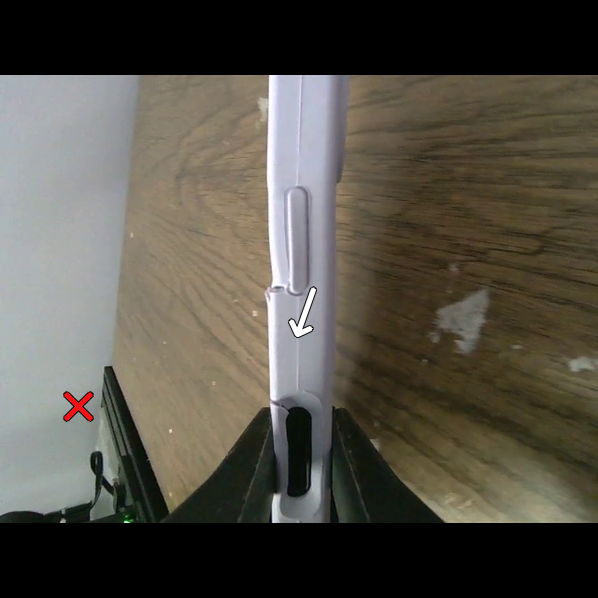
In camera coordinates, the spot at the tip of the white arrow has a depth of 6.6 cm.
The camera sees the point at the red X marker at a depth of 61.3 cm.
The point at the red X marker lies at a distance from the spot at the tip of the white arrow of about 68.4 cm.
